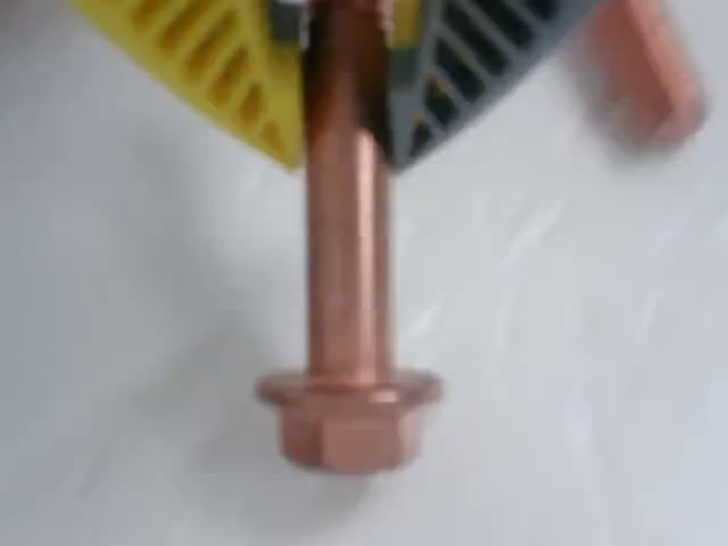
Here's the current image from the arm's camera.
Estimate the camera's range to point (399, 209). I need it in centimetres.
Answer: Its depth is about 15.9 centimetres.
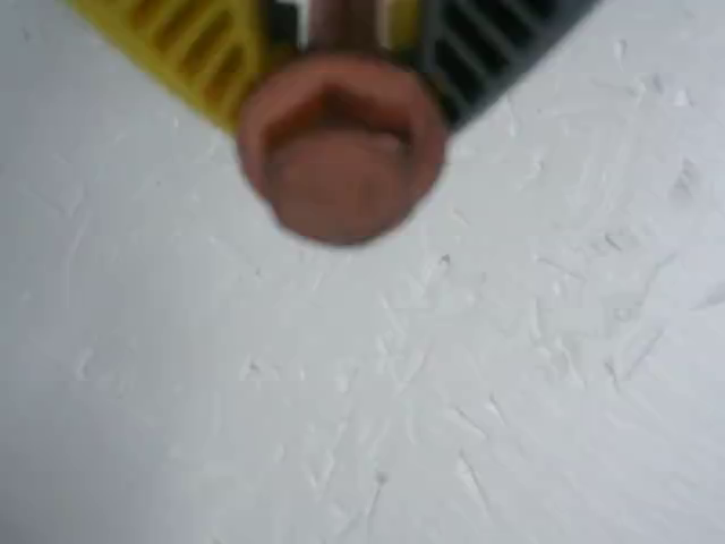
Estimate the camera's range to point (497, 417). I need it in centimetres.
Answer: Its depth is about 26.2 centimetres.
